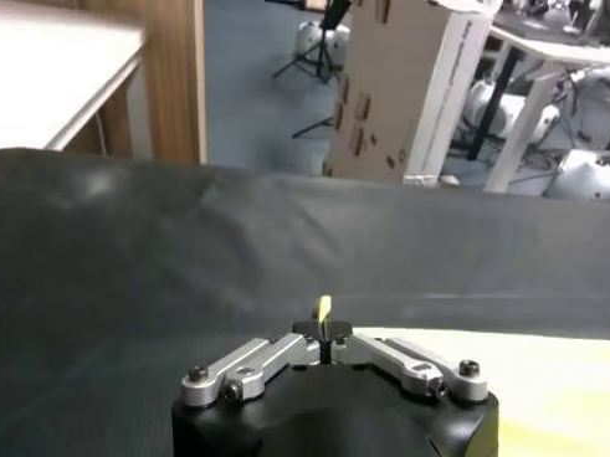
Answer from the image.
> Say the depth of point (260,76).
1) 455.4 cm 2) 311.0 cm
2
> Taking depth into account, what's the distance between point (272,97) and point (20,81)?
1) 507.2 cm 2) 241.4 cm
2
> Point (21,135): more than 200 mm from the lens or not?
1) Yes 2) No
1
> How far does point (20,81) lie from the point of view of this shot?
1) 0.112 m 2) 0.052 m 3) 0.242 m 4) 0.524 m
4
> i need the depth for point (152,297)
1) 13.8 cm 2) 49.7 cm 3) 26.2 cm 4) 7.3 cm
3
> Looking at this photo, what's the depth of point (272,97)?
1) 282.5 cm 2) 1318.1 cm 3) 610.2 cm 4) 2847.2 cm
1
